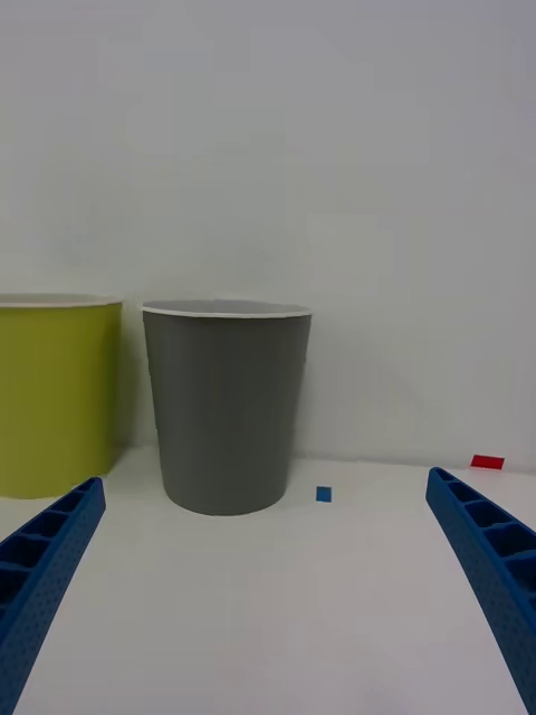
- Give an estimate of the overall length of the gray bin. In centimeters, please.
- around 28.1 cm
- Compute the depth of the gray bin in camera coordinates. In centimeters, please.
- around 45.2 cm
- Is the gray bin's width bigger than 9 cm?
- yes
